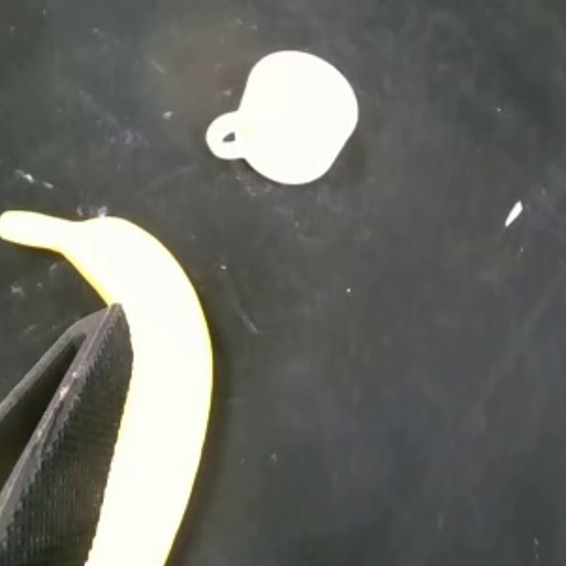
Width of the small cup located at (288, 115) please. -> 55 millimetres
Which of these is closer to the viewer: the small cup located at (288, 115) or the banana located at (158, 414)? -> The banana
